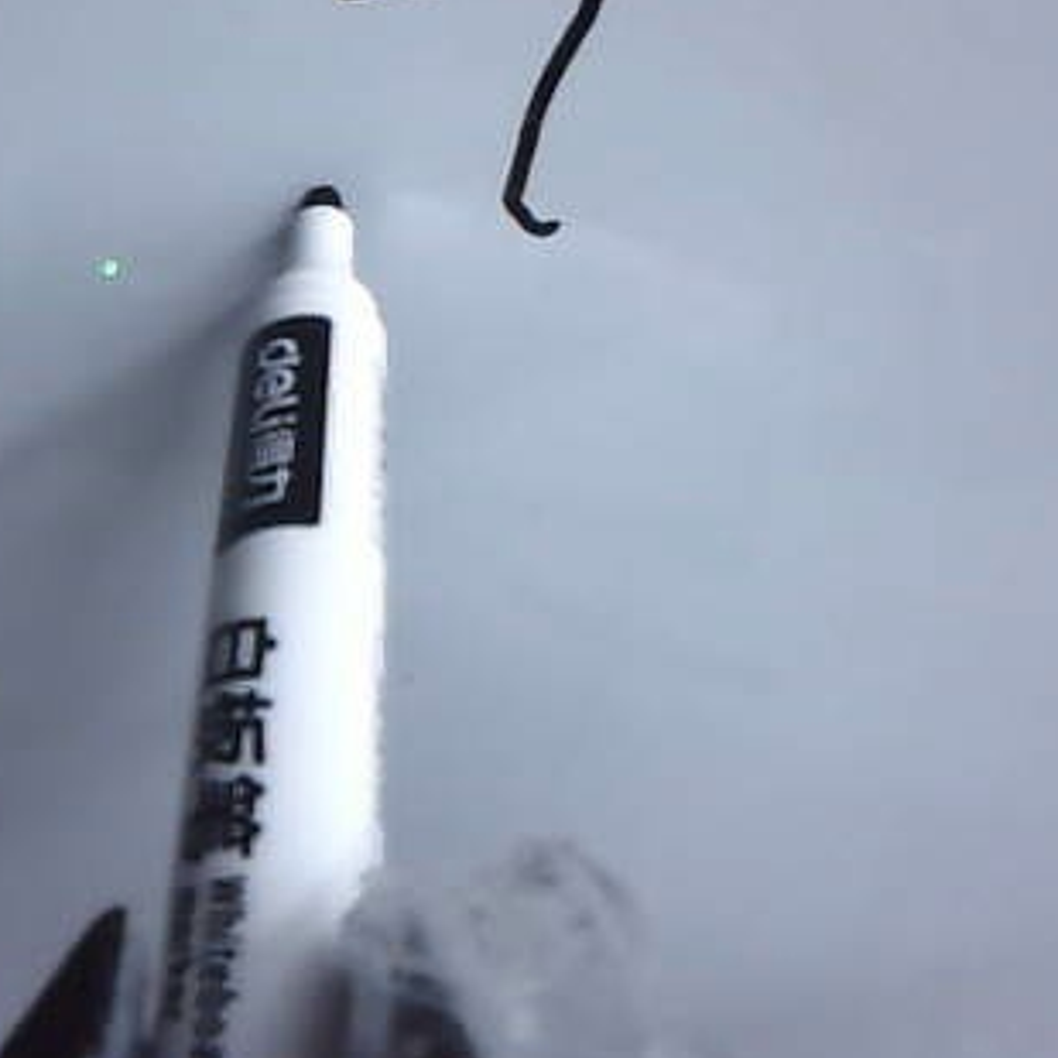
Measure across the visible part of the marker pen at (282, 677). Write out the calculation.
True size ≈ 1.3 cm
Edge pixels: (202, 667), (379, 690)
Apparent size = √((379 − 202)² + (690 − 667)²) = 178 px
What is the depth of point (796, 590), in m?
0.17
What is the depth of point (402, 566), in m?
0.18
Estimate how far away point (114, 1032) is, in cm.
8.5
